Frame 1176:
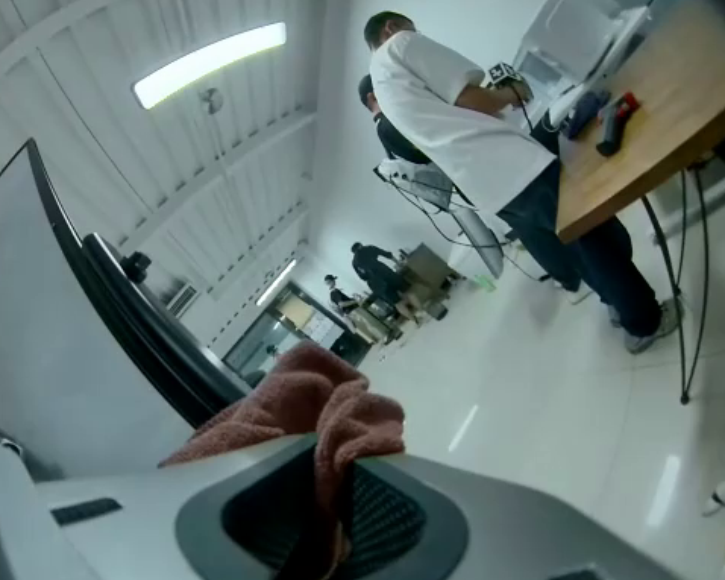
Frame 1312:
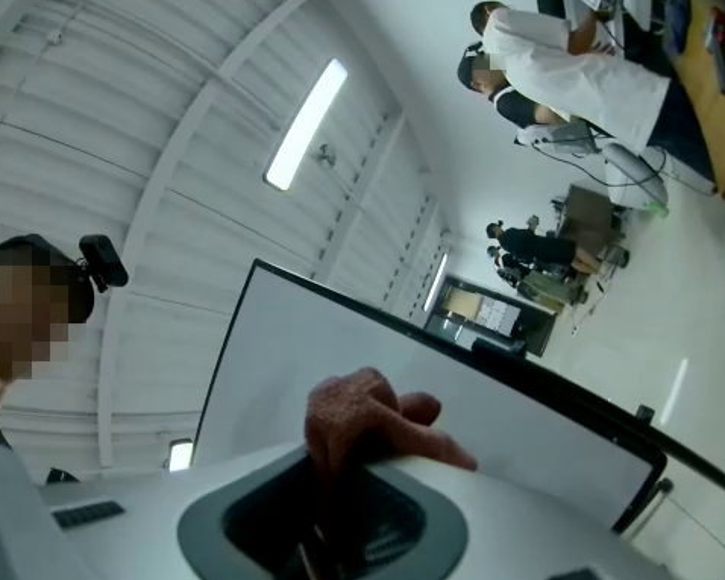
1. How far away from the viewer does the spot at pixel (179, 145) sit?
~1.03 m
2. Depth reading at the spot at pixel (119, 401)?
~1.04 m
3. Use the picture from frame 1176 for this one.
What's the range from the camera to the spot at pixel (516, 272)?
~1.82 m
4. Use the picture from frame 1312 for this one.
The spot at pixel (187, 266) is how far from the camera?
~1.37 m
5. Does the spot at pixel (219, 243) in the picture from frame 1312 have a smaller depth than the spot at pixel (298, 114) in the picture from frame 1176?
Yes
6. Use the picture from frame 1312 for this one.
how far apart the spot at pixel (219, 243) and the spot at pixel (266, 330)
~1.39 m
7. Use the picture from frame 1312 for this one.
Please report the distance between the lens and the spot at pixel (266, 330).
~0.52 m
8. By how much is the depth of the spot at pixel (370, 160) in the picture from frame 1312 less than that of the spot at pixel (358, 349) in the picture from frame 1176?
2.49 m
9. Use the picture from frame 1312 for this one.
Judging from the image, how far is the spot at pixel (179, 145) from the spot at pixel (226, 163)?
~0.39 m
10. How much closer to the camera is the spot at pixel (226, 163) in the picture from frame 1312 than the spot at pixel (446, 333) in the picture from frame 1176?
0.87 m
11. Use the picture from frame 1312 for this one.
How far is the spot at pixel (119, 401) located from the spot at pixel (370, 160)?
~3.39 m
